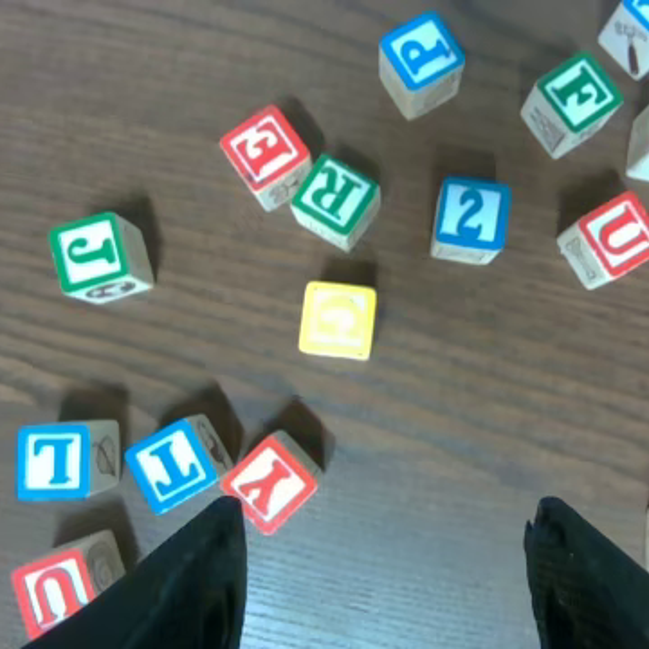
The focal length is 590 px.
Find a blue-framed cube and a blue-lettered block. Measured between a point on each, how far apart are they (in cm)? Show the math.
Blue-framed cube: pixel (67, 451), depth ≈ 24.2 cm
Blue-lettered block: pixel (473, 210), depth ≈ 25.5 cm
Offset across the image ≈ 19.9 cm
Depth offset = 25.5 − 24.2 = 1.3 cm
Straight-line distance = √(offset across the image² + depth offset²) = √(19.9² + 1.3²) = 19.9 cm
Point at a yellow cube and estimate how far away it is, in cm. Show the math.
Location: (336, 332)
Edge pixels: (333, 355), (342, 283)
Size in pixels = √((342 − 333)² + (355 − 283)²) = 73 px
Actual size ≈ 3.1 cm
Depth = focal length × actual size / size in pixels = 590 × 3.1 / 73 = 25.1 cm
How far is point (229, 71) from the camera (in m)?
0.29
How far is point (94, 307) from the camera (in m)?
0.28
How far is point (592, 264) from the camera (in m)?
0.26
